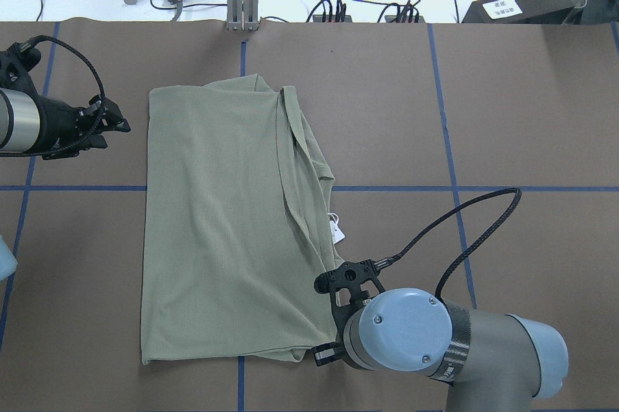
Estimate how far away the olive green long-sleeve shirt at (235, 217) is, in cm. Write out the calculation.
Edges: (142, 217), (328, 217)
Actual size ≈ 33.7 cm
Size in the image = 328 − 142 = 186 px
Focal length ≈ 480 px
Depth = focal length × actual size ÷ size in the image = 480 × 33.7 ÷ 186 = 87.0 cm
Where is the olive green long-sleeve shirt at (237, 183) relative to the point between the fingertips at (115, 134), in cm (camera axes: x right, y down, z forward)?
19.3, 6.3, 11.6
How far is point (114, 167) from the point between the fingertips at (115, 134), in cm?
14.4
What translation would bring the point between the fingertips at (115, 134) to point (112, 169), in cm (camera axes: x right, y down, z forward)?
-4.5, 3.5, 13.4
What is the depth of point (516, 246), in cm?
86.0
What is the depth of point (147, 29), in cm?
102.8
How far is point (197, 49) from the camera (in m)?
1.017
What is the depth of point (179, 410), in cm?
76.0
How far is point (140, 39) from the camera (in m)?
1.023
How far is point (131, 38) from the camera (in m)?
1.023
